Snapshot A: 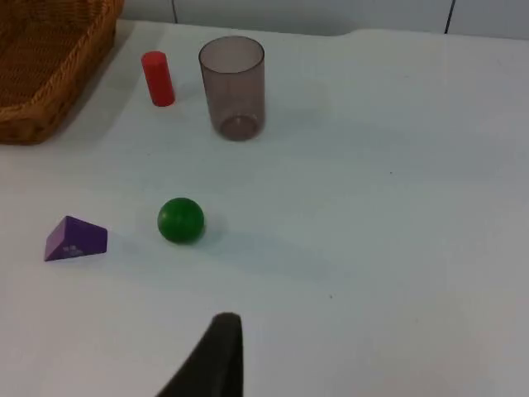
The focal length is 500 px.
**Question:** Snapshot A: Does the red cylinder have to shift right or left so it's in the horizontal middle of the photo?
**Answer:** right

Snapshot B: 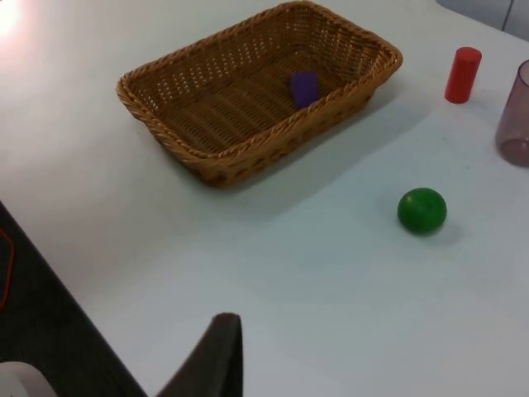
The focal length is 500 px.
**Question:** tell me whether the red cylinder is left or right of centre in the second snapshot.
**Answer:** right

